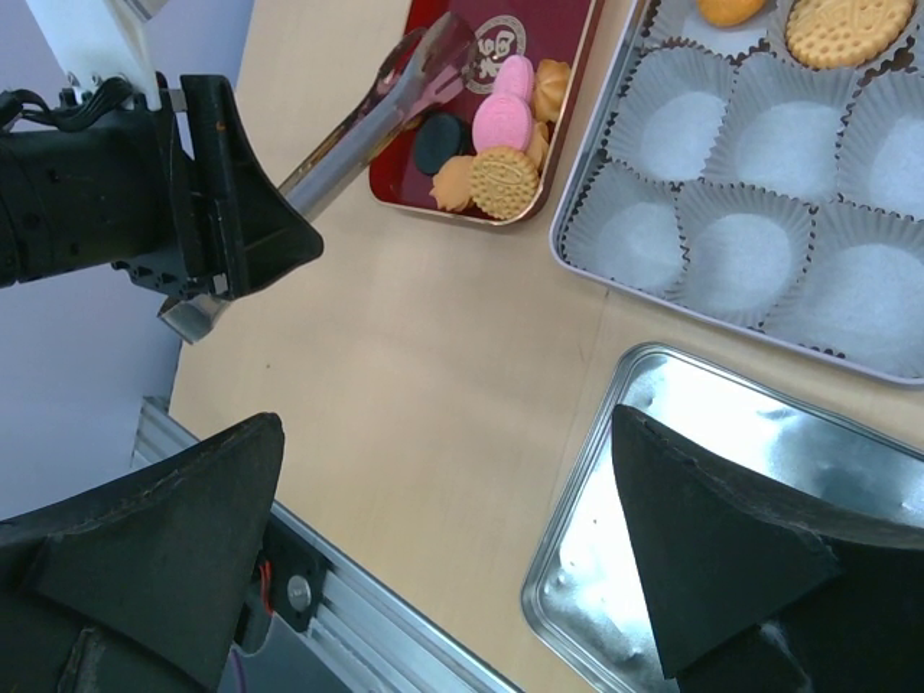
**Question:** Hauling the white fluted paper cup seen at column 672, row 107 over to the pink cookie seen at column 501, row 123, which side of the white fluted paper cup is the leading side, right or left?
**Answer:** left

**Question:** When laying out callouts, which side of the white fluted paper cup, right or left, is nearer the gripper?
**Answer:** left

